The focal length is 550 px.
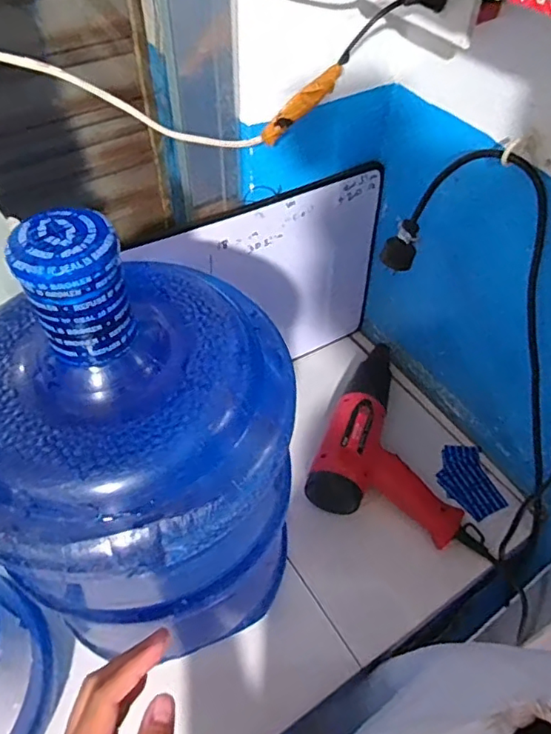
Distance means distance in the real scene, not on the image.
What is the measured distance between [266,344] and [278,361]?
1.6cm

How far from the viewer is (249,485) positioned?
1.153 feet

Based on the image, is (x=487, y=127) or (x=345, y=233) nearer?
(x=487, y=127)

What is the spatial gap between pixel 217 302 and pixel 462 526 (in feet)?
1.502

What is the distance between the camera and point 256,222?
63.7 centimetres

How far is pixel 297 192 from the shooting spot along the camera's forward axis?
25.14 inches

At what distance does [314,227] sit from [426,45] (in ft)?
0.743

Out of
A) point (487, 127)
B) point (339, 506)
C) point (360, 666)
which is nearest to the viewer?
point (487, 127)

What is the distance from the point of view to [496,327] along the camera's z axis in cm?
66.4

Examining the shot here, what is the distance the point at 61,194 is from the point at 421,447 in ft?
2.060

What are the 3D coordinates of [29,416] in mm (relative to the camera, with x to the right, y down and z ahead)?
(-149, 30, 340)

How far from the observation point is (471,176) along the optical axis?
57.0 cm

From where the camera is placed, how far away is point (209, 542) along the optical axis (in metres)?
0.347

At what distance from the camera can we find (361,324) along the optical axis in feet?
2.912

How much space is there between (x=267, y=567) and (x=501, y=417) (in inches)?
14.37

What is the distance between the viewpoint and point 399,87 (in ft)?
1.989

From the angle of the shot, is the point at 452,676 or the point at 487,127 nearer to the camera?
the point at 452,676

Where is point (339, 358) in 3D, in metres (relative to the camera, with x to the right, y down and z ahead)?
(0.102, -0.014, 0.880)

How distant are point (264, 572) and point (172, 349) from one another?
0.324m

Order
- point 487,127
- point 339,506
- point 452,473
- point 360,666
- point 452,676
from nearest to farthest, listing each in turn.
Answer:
point 452,676 < point 487,127 < point 360,666 < point 339,506 < point 452,473

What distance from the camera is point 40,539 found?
32.2cm

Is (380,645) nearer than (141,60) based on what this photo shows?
Yes

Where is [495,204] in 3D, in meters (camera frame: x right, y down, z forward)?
(0.226, -0.167, 0.562)
